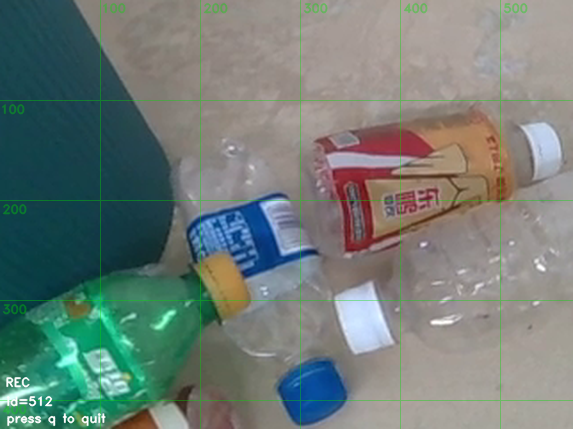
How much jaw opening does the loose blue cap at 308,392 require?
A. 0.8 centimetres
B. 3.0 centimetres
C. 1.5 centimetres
B
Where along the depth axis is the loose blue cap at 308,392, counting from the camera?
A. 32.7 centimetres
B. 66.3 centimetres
A
